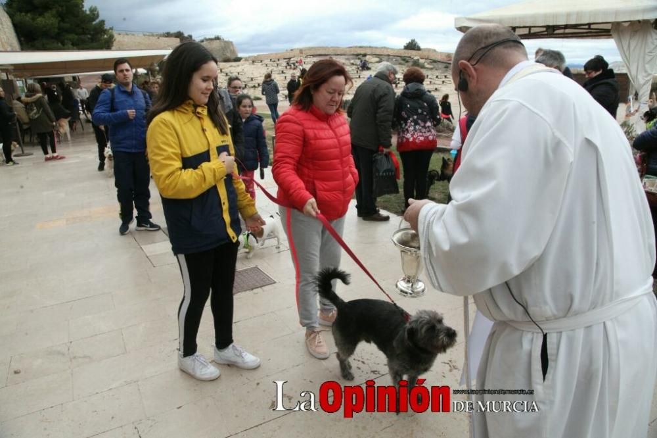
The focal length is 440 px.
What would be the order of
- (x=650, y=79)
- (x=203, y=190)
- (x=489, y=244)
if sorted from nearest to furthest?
(x=489, y=244), (x=203, y=190), (x=650, y=79)

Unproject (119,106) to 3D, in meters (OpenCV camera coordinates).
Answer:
(-2.70, -1.45, 5.65)

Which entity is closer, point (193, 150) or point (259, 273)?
point (193, 150)

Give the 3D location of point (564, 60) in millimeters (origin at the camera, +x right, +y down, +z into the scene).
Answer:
(2822, -1893, 5238)

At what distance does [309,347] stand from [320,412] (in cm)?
61

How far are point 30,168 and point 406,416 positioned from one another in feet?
39.0

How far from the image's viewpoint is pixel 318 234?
10.4 feet

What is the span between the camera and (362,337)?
286 centimetres

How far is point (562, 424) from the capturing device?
1422mm

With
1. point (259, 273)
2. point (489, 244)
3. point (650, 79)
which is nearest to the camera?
point (489, 244)

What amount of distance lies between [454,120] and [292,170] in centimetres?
1726

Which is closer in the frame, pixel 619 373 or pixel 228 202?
pixel 619 373

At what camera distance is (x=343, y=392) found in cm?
289

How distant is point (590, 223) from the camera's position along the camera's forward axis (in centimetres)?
130

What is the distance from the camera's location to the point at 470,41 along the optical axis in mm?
1538

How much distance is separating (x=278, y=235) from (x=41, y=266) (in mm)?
2808

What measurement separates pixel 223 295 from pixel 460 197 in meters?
2.08

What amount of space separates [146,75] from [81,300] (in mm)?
25065

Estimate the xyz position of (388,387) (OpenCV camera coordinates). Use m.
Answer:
(0.39, 1.10, 2.85)

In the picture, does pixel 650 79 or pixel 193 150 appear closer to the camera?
pixel 193 150

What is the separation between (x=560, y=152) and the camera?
1240 millimetres

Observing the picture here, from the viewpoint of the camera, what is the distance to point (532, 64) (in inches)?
57.4

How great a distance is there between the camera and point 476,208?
1.27 metres
